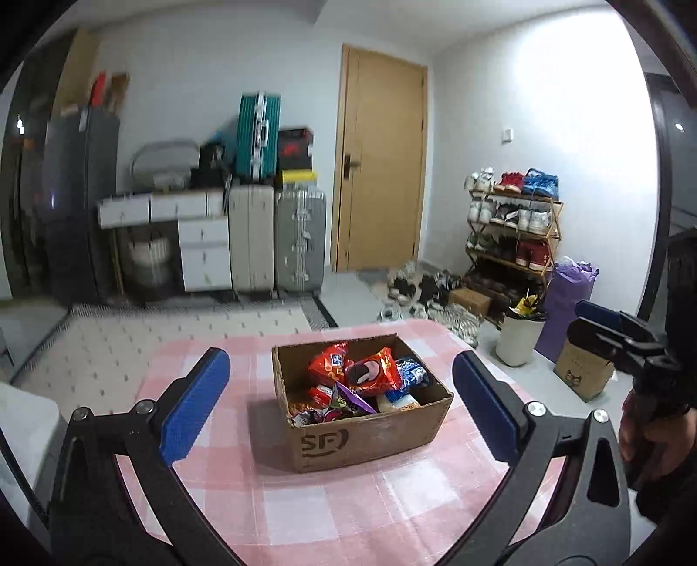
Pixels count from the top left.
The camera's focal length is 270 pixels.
Between the red cookie pack at pixel (373, 375) and the brown cardboard box at pixel (370, 440), the one closer to the camera is the brown cardboard box.
The 3D distance between the point at (210, 81) and the brown cardboard box at pixel (370, 440) comes to 290 centimeters.
Of the purple candy bag at pixel (349, 399) and the point at (210, 81), nearest the camera position is the purple candy bag at pixel (349, 399).
The real-world distance between the red cookie pack at pixel (373, 375) and the purple candy bag at pixel (349, 399) is approximately 6 centimeters.
Between the point at (406, 224) and the point at (486, 130), the greater distance from the camera belongs to the point at (406, 224).
The distance from the camera to the point at (400, 415) comes out to 30 centimeters.
The distance from the camera to the point at (332, 147) is 260 centimeters.
Looking at the point at (448, 474) and the point at (434, 82), the camera sits closer to the point at (448, 474).
